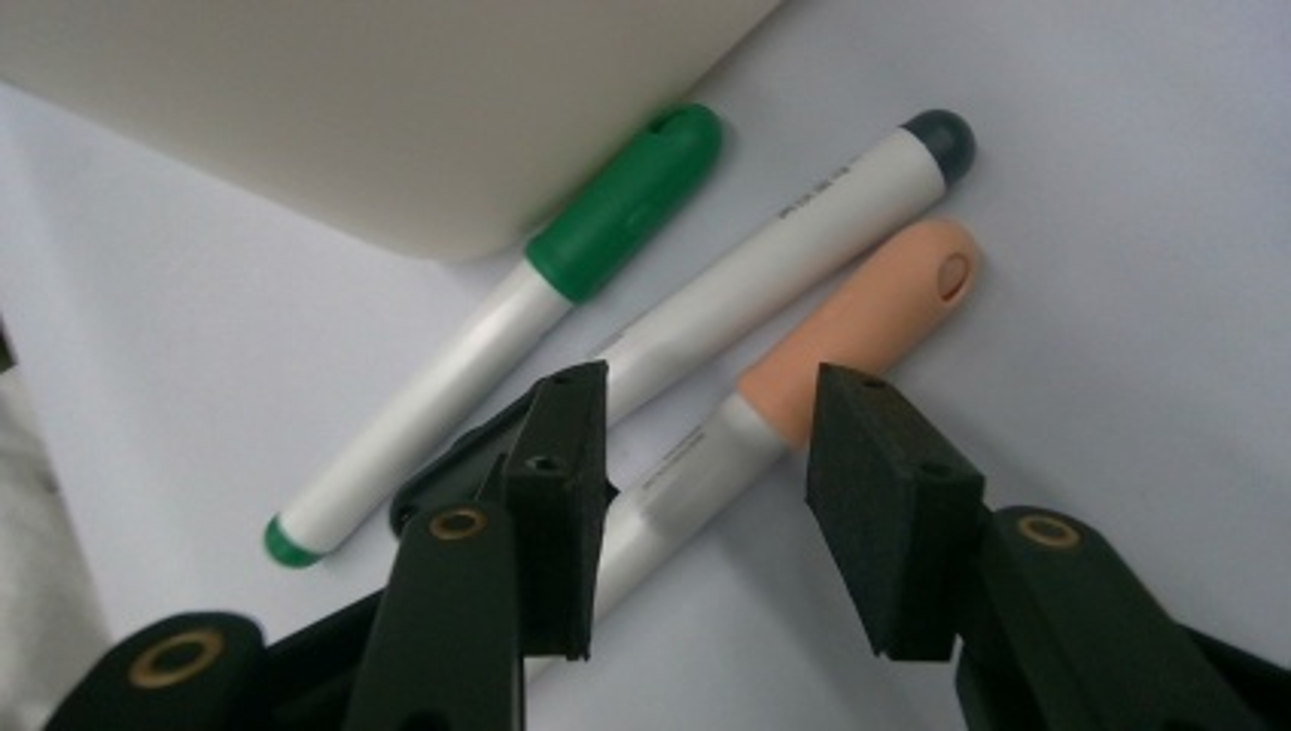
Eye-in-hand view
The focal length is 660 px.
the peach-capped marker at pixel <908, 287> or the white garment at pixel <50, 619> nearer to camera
The peach-capped marker.
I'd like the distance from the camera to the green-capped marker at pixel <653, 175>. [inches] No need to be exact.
Approximately 5 in.
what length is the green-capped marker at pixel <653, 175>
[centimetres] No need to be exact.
Approximately 13 cm.
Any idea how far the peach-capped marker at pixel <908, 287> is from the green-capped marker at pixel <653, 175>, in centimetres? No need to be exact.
Approximately 5 cm.
